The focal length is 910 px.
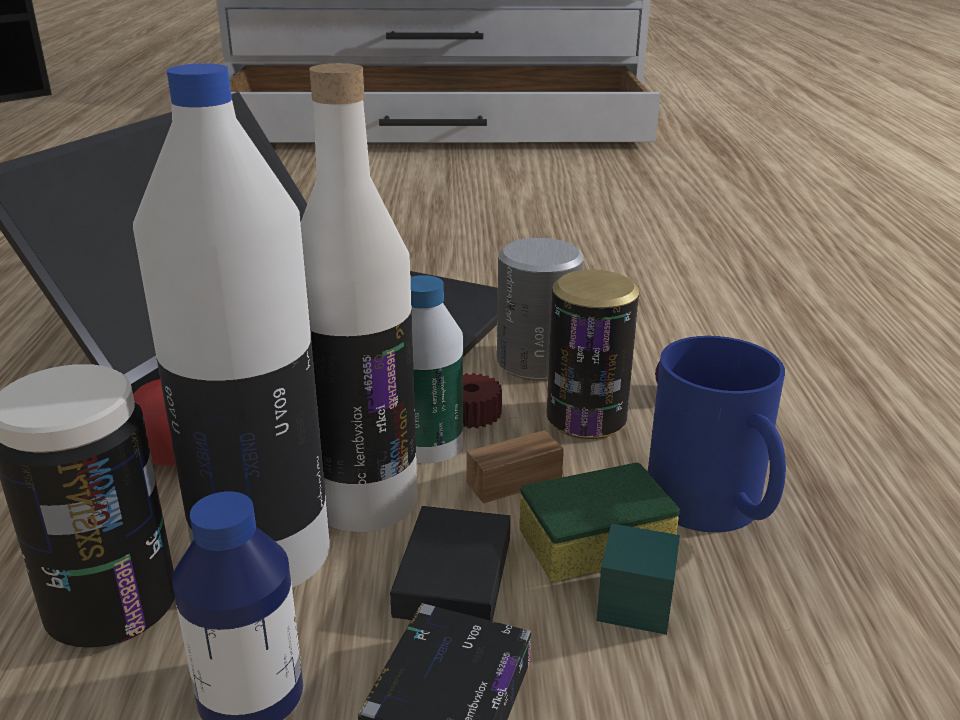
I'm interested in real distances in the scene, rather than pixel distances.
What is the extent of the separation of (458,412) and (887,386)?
39.4 centimetres

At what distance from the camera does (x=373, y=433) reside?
0.59 meters

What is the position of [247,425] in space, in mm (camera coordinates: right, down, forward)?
(-130, 37, 513)

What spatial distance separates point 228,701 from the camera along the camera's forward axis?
468 mm

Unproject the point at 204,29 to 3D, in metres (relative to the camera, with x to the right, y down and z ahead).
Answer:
(-0.781, -0.937, 2.591)

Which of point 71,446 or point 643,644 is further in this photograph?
point 643,644

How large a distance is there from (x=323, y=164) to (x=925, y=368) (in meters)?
0.60

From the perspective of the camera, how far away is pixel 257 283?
48.0 centimetres

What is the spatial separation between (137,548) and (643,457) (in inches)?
14.77

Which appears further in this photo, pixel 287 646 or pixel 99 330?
pixel 99 330

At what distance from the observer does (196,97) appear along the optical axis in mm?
454

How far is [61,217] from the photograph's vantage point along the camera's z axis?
782 mm

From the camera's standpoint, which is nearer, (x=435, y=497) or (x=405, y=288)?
(x=405, y=288)

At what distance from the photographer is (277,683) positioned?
0.47 meters

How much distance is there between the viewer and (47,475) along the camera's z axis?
1.536ft

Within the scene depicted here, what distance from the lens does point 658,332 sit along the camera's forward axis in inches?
35.48

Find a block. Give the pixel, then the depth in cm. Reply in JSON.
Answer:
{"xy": [513, 465], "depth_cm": 65.2}

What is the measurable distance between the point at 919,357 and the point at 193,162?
2.266 ft
